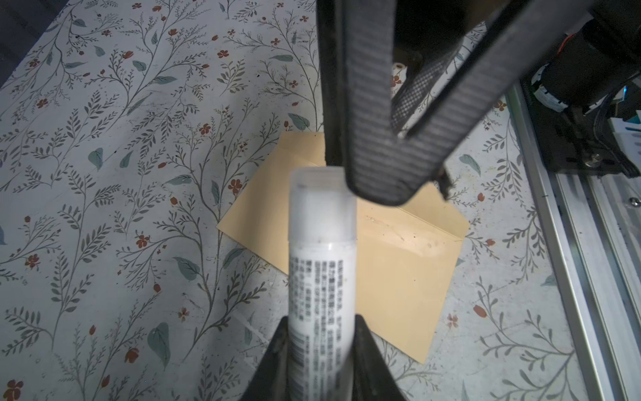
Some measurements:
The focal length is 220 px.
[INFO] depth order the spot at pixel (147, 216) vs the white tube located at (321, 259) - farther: spot at pixel (147, 216)
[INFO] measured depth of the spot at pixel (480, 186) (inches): 9.4
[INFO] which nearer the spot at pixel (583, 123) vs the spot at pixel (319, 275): spot at pixel (319, 275)
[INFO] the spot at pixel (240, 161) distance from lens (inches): 10.4
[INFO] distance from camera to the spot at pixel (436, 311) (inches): 7.7
